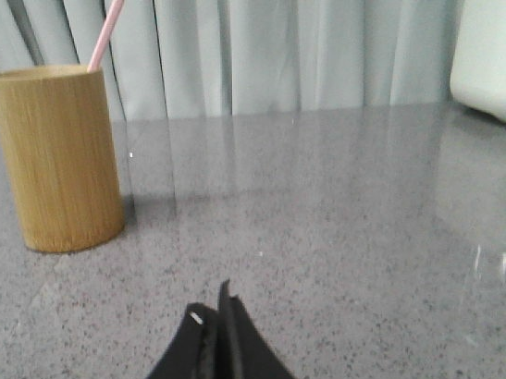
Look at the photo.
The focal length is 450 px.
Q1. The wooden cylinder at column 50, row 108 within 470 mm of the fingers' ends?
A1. Yes.

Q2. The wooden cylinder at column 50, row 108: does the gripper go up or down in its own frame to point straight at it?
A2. Up.

